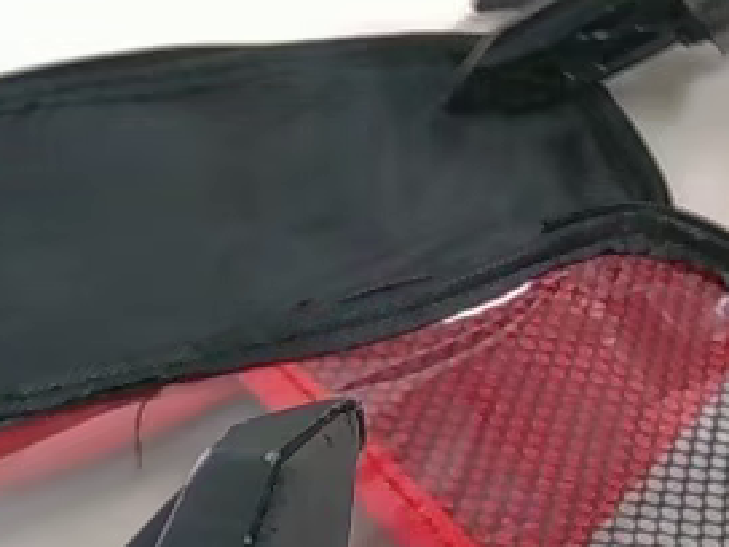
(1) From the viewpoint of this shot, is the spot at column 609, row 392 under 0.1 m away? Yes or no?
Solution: no
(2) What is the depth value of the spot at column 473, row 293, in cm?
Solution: 24.5 cm
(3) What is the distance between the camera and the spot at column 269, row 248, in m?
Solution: 0.276 m
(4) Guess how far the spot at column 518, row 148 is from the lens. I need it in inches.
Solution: 11.6 in
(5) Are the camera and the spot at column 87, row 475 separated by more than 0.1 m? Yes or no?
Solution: yes
